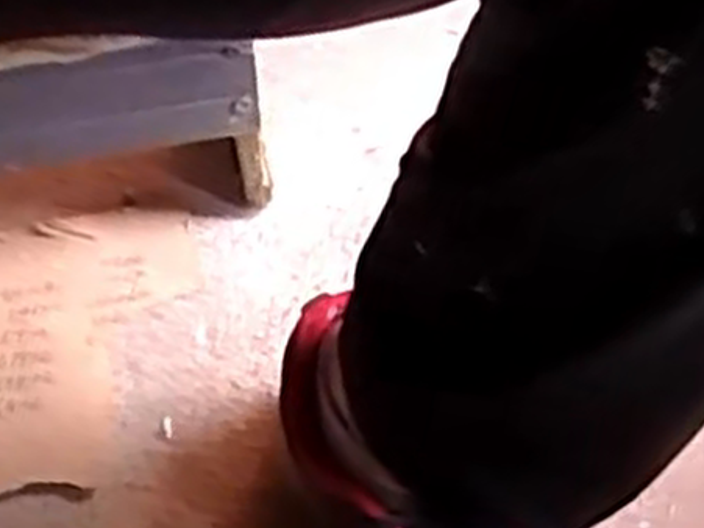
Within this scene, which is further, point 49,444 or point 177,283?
point 177,283

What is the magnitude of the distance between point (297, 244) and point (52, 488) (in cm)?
20.0

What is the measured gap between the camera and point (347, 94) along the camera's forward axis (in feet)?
2.583

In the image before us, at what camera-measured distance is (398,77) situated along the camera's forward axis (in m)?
0.779

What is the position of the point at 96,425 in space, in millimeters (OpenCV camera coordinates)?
(-128, 81, 624)

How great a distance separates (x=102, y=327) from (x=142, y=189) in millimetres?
114

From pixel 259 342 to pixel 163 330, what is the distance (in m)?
0.053

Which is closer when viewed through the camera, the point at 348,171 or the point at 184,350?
the point at 184,350

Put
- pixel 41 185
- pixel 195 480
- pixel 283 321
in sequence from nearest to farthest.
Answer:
1. pixel 195 480
2. pixel 283 321
3. pixel 41 185

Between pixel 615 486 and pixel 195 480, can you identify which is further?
pixel 195 480

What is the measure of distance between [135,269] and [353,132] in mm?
163

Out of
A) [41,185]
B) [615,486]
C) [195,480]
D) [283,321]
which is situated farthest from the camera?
[41,185]

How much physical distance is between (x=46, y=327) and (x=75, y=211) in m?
0.089

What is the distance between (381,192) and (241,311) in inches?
4.53

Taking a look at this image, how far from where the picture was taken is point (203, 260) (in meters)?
0.702

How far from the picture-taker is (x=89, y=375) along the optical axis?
64.6cm

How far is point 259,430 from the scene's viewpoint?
61.6cm

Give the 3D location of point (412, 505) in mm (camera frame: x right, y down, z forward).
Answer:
(23, 91, 466)

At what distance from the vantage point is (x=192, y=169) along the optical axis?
0.745 metres

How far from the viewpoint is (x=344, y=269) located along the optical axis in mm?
694

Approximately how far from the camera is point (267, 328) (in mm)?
666

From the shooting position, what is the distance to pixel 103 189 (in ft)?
2.456

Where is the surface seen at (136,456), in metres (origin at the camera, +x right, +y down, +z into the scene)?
(-0.105, 0.095, 0.611)
